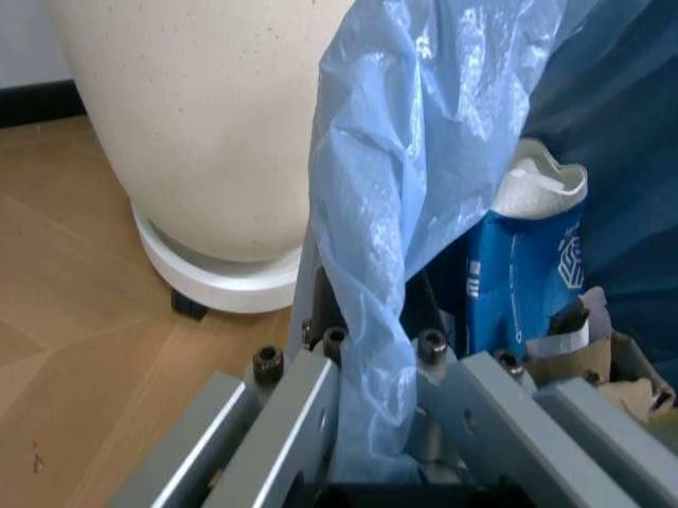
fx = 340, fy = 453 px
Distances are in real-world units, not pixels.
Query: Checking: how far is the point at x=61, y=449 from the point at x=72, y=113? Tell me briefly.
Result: Around 56.5 centimetres.
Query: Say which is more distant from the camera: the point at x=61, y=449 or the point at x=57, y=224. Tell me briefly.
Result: The point at x=57, y=224, by depth.
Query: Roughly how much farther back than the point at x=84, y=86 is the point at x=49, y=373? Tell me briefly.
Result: Estimated 14.9 centimetres.
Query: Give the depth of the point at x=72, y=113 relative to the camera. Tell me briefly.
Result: Somewhere near 75.1 centimetres.
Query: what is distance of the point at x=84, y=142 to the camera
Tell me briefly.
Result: Around 72.4 centimetres.
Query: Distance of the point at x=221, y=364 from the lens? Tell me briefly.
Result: Its depth is about 53.6 centimetres.
